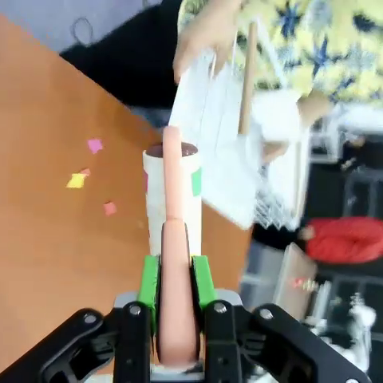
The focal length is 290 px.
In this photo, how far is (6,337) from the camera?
37.6 centimetres

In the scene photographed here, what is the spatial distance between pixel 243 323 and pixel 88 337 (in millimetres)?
54

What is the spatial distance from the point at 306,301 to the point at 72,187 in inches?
101.36

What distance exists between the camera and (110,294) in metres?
0.57

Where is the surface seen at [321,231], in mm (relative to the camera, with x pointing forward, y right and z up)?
(2142, 1038, -310)

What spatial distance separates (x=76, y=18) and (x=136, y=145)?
45.82 inches

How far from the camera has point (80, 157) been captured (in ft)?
1.63

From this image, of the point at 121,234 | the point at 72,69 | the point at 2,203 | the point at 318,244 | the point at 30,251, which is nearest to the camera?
the point at 2,203

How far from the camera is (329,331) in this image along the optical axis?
3827 mm

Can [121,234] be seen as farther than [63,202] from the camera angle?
Yes

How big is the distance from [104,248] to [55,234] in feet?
0.39

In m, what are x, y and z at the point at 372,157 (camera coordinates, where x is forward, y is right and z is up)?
(4.673, 3.396, 0.655)

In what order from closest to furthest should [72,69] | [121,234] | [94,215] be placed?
[72,69], [94,215], [121,234]

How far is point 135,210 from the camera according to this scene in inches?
24.39

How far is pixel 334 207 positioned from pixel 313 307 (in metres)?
1.97

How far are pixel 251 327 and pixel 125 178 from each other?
1.728 ft

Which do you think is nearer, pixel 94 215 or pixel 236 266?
pixel 94 215

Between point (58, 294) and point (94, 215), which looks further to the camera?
point (94, 215)

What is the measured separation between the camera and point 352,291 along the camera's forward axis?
3.90 metres

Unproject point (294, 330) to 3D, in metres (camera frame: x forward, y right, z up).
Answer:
(0.087, 0.036, -0.047)

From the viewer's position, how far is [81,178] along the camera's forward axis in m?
0.50

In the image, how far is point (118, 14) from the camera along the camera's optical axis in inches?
58.90

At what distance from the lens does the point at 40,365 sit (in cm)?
6.6
